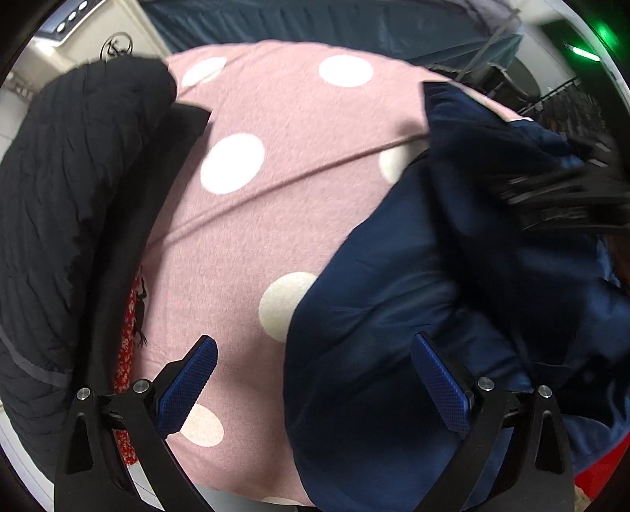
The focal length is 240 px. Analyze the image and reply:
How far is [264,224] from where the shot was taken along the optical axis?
0.23m

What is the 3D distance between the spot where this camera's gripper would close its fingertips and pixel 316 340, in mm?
57

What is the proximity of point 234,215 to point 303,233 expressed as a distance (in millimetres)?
73

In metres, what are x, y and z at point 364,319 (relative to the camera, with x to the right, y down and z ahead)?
(0.038, 0.041, 0.175)

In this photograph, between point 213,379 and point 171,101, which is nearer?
point 171,101

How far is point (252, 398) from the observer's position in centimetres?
23.1

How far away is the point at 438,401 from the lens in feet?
0.25

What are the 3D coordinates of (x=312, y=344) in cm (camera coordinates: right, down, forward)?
(-0.1, 6.3, 18.2)

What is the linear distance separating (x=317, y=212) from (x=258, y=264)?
0.08m

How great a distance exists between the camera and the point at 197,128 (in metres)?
0.20

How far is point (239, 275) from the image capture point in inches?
9.13

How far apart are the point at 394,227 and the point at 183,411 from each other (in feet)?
0.61

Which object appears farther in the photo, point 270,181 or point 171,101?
point 270,181

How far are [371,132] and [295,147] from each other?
0.09 metres

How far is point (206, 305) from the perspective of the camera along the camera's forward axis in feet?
0.76

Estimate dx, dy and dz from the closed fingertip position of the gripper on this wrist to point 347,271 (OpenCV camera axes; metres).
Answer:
(0.027, -0.029, 0.064)

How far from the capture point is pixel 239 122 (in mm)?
230

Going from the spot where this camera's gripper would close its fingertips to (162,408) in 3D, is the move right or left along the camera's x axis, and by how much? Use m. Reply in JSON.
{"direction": "left", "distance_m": 0.050}

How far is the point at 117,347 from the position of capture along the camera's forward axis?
0.17 m

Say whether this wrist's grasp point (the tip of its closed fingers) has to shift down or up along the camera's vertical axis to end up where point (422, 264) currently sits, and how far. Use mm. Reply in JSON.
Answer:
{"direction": "up", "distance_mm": 34}

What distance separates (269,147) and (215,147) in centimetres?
6.3

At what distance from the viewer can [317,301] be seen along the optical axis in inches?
7.64

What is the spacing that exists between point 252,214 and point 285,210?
0.03 metres

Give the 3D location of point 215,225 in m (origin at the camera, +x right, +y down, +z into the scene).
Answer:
(-0.100, -0.040, 0.231)
